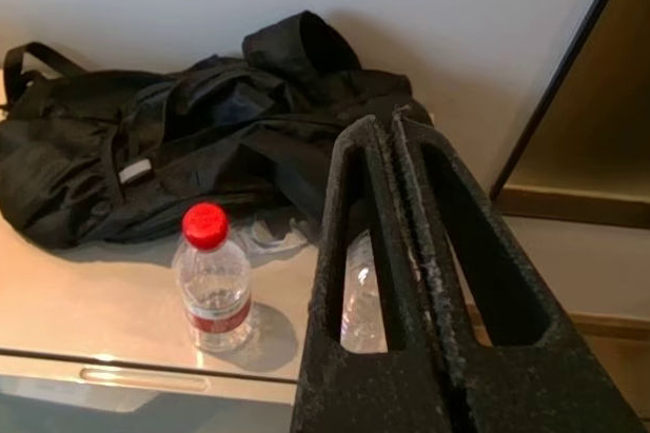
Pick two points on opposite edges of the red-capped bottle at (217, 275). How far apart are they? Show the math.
True size ~ 5.8 cm
Edge pixels: (179, 286), (249, 267)
Apparent size = sqrt((249 - 179)**2 + (286 - 267)**2) = 73 px
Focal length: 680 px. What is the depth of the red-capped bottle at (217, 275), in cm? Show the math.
Distance from the camera = focal length * true size / apparent size = 680 * 5.8 / 73 = 54.0 cm
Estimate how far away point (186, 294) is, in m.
0.550
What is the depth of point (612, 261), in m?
1.196
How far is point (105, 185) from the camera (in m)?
0.651
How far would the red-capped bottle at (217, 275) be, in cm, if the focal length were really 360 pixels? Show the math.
Distance from the camera = focal length * true size / apparent size = 360 * 5.8 / 73 = 28.6 cm
